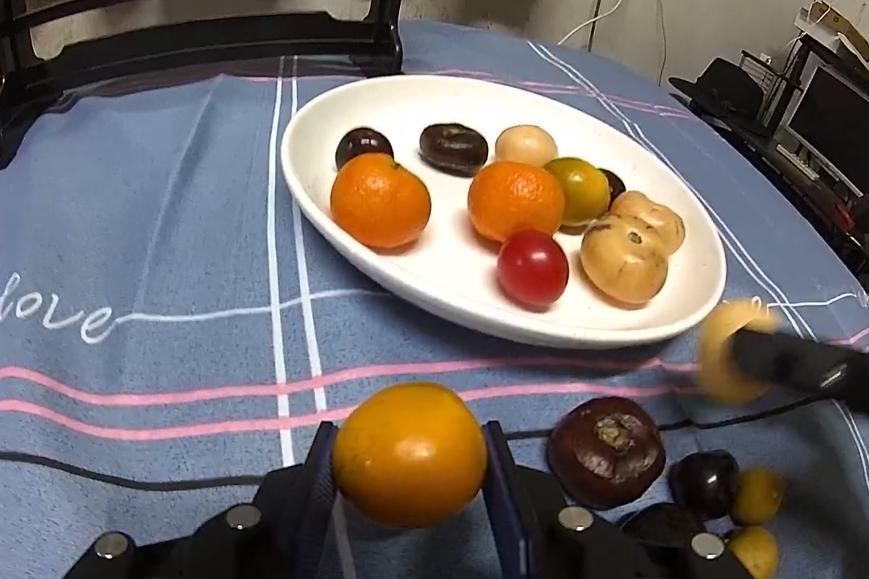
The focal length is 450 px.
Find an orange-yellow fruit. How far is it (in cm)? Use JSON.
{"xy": [409, 452], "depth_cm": 9.3}
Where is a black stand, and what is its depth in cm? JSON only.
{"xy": [195, 36], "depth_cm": 29.5}
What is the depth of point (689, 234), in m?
0.233
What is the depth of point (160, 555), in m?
0.066
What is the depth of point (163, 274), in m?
0.180
